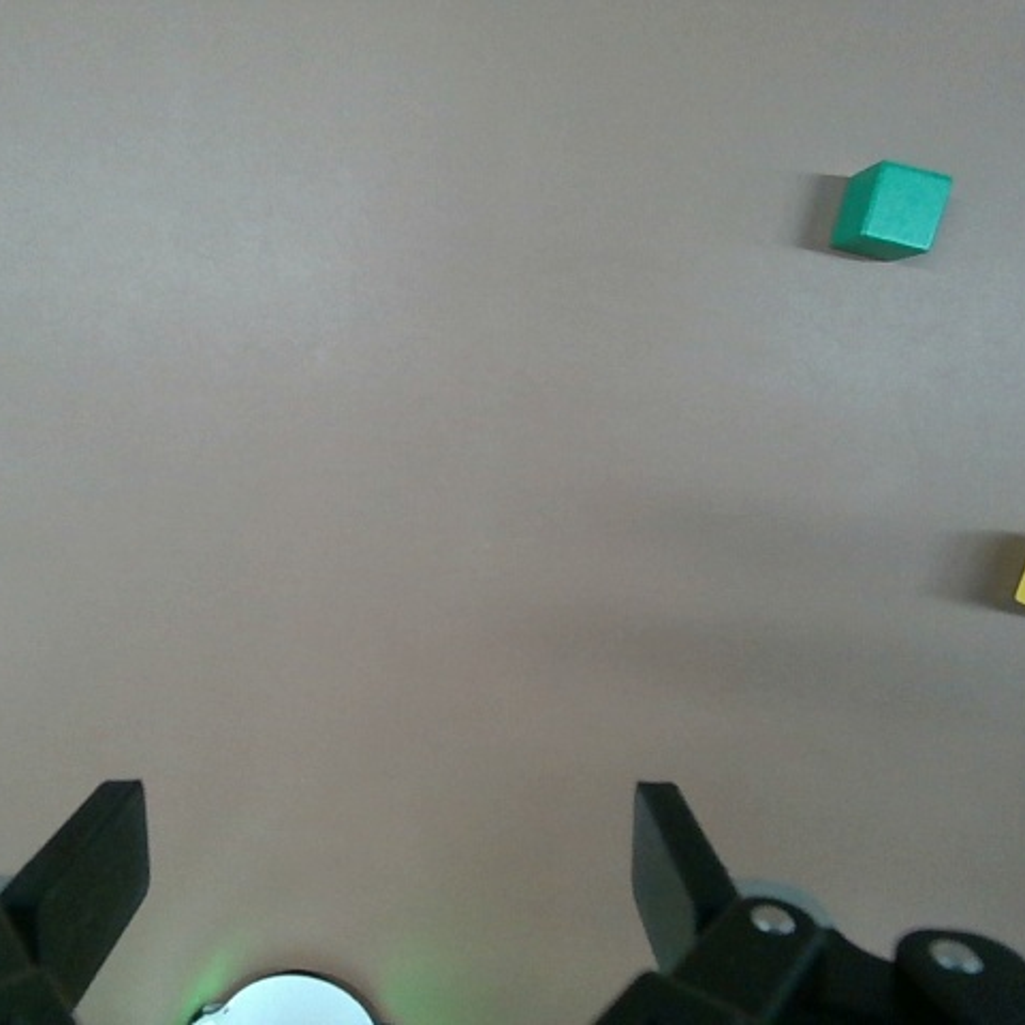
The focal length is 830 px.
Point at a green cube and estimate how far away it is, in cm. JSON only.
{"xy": [895, 201], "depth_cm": 54.1}
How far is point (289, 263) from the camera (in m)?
0.61
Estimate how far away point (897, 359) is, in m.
0.61
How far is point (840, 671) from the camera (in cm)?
65.6
